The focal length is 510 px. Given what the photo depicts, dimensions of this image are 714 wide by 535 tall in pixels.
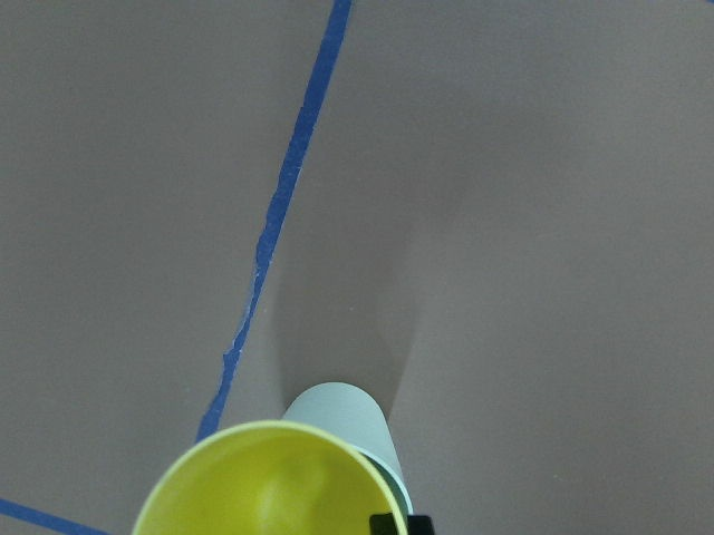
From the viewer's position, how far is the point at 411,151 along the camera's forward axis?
26.9 centimetres

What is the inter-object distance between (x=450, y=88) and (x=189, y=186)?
0.480ft

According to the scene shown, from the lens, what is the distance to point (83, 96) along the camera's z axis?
10.55 inches

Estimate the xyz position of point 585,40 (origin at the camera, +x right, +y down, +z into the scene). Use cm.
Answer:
(11.4, -11.2, 25.6)

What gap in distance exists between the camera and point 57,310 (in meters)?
0.29

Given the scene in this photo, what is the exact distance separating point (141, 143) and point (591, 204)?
24.1cm

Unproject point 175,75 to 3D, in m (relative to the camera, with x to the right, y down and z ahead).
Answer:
(-0.093, -0.098, 0.265)

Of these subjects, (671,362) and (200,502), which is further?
(671,362)

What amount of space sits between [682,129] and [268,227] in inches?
8.71

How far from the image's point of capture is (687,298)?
28.1cm

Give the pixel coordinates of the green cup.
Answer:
[347, 414]

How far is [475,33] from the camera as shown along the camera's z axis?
10.11 inches

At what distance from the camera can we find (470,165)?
0.27 meters

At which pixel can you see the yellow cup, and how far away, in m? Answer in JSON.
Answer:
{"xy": [262, 485], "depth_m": 0.220}

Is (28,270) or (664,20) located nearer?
(664,20)

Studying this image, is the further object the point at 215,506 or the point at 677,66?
the point at 677,66

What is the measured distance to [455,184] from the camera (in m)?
0.27

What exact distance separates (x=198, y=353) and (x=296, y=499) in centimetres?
10.7

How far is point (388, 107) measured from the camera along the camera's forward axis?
265mm
